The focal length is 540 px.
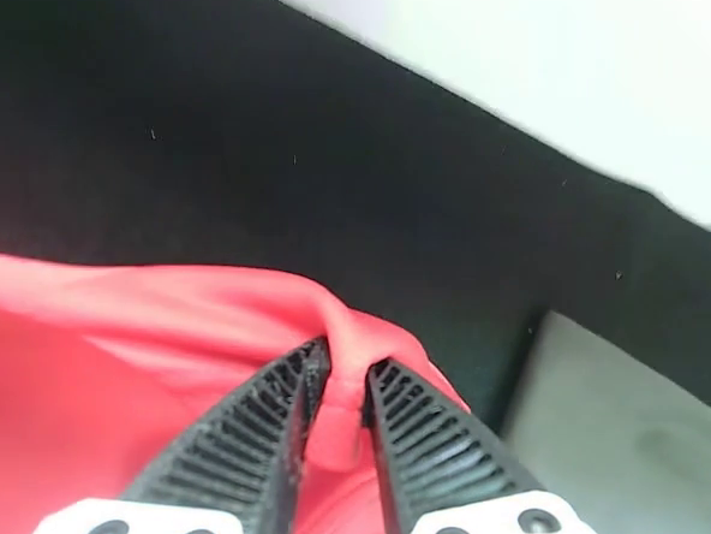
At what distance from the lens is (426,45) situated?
0.28m

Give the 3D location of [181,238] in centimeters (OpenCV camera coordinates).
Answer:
(-7.8, -1.3, 24.6)

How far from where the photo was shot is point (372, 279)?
0.26 meters

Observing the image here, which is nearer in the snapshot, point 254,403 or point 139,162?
point 254,403

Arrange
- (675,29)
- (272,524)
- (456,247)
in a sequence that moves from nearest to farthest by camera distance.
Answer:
1. (272,524)
2. (675,29)
3. (456,247)

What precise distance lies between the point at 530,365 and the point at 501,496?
7.21 inches

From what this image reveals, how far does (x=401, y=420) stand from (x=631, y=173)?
25.5 cm

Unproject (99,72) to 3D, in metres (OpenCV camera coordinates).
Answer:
(-0.122, -0.092, 0.261)

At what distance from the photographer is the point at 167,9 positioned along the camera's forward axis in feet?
0.92

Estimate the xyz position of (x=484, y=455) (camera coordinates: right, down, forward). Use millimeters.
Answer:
(21, 31, 91)

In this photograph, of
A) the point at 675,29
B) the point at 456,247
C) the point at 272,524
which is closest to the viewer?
the point at 272,524

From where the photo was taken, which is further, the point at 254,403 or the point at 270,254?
the point at 270,254

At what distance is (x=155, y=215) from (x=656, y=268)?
0.26 meters

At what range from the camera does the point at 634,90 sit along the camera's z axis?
0.817ft

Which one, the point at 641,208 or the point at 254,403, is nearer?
the point at 254,403

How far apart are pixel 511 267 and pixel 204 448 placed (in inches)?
8.52

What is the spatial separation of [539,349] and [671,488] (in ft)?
0.27

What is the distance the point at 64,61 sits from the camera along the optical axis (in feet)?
0.85

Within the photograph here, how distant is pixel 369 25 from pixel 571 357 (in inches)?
7.63

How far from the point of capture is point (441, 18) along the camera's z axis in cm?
25.9

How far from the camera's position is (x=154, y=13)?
0.28 meters

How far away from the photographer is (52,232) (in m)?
0.23

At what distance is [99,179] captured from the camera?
9.69 inches
